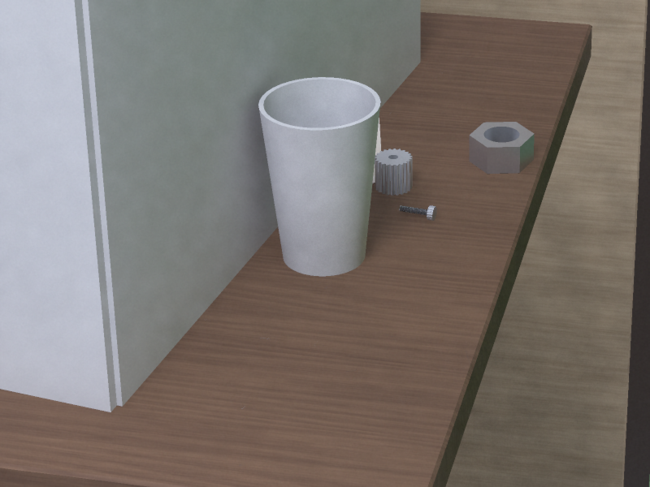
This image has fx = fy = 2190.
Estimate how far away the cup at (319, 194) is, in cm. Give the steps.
Physical size ~ 12.5 cm
Edges: (319, 77), (319, 275)
Apparent size = 275 - 77 = 198 px
Distance from the camera = focal length * physical size / apparent size = 2190 * 12.5 / 198 = 138.3 cm
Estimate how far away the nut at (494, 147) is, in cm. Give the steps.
Physical size ~ 4.3 cm
Edges: (470, 147), (533, 147)
Apparent size = 533 - 470 = 63 px
Distance from the camera = focal length * physical size / apparent size = 2190 * 4.3 / 63 = 149.5 cm
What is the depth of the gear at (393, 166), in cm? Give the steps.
Physical size ~ 3.1 cm
Edges: (393, 148), (393, 194)
Apparent size = 194 - 148 = 46 px
Distance from the camera = focal length * physical size / apparent size = 2190 * 3.1 / 46 = 147.6 cm
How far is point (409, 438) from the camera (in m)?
1.22
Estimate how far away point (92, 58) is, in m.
1.15
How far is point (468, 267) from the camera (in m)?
1.38
